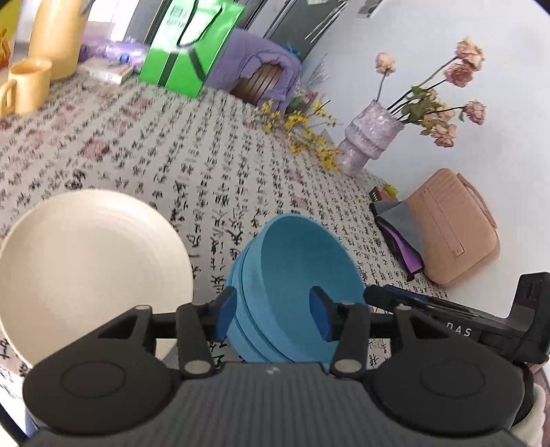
* **depth to the spot at pixel x=91, y=100 (centimetres):** 36.2
* **the spot at pixel x=217, y=192 observed depth (centimetres):** 39.5
* **Euclidean the spot at pixel x=91, y=100–the spot at pixel x=237, y=356 (centimetres):** 51.4
* **additional distance the spot at pixel x=399, y=75 beyond the spot at pixel x=237, y=356 (centimetres):** 90.4
* **the spot at pixel x=374, y=228 distance to camera (centimetres):** 62.0
* **depth reading for the spot at pixel x=184, y=55 (centimetres):** 48.9
